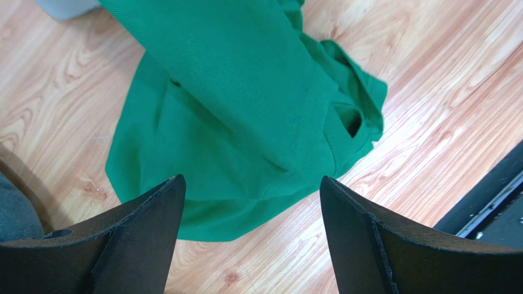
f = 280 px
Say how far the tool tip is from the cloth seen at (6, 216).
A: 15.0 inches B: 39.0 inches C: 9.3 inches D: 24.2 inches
C: 9.3 inches
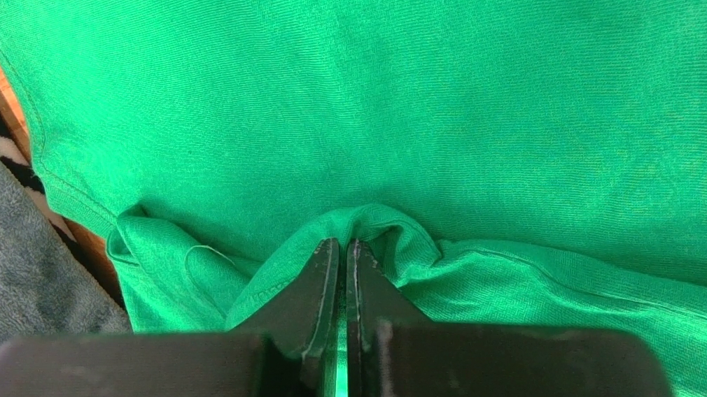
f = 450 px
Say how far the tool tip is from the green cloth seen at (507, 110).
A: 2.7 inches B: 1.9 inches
A: 2.7 inches
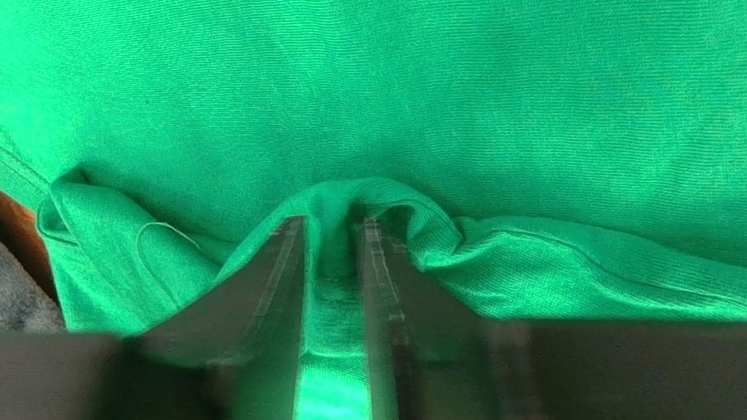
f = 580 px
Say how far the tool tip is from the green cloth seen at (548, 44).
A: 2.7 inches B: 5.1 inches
A: 2.7 inches
